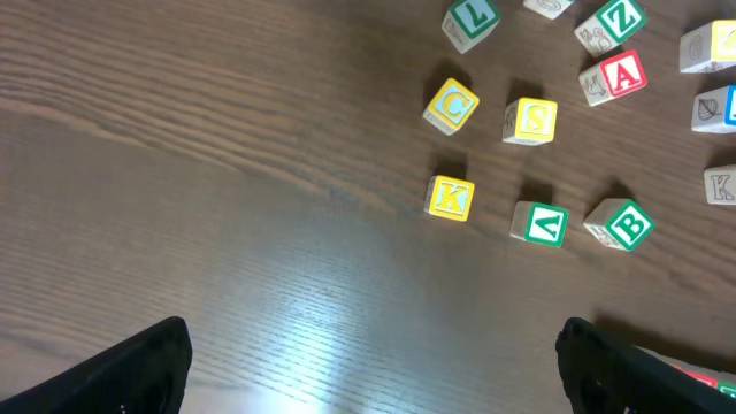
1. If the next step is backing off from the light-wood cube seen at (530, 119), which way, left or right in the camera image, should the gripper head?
left
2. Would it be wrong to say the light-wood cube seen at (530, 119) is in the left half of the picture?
yes
